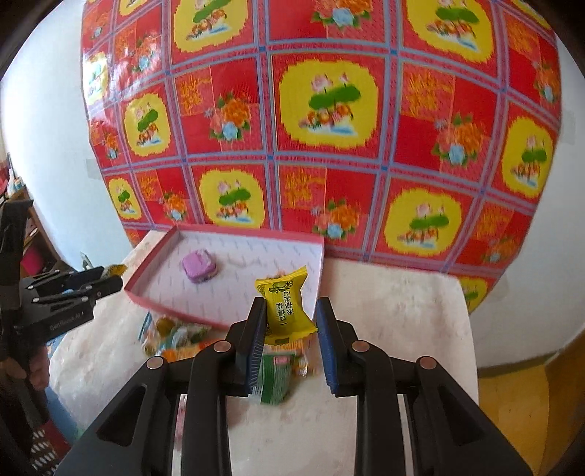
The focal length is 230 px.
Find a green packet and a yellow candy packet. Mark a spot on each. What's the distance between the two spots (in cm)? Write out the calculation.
Green packet: pixel (271, 389), depth ≈ 17.3 cm
Yellow candy packet: pixel (289, 324), depth ≈ 11.4 cm
Difference across the image ≈ 9.0 cm
Depth difference = 17.3 - 11.4 = 5.9 cm
Total distance = √(difference across the image² + depth difference²) = √(9.0² + 5.9²) = 10.8 cm
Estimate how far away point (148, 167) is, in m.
0.32
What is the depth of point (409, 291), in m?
0.29
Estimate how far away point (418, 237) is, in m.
0.29
